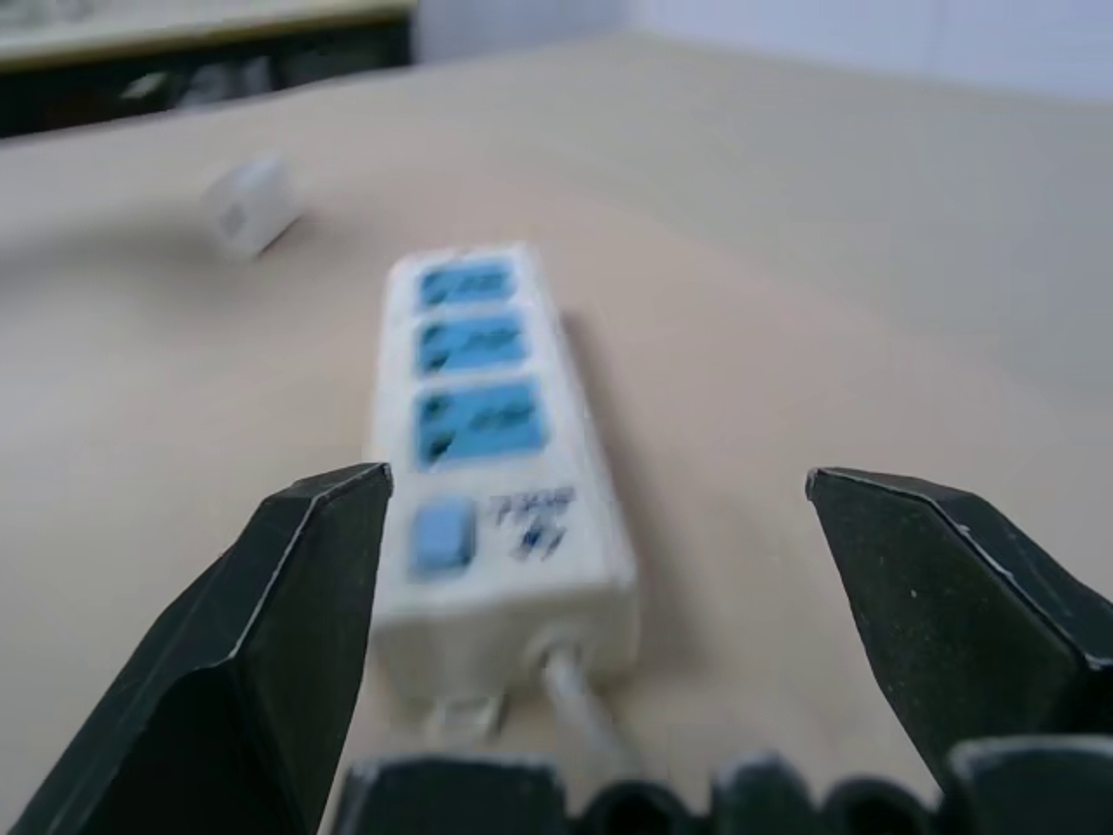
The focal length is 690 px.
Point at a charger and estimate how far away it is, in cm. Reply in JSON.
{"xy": [249, 206], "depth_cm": 34.8}
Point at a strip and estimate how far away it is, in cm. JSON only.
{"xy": [487, 435], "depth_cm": 17.7}
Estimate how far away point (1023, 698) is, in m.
0.063
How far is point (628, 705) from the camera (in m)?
0.152
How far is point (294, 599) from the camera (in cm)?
6.6
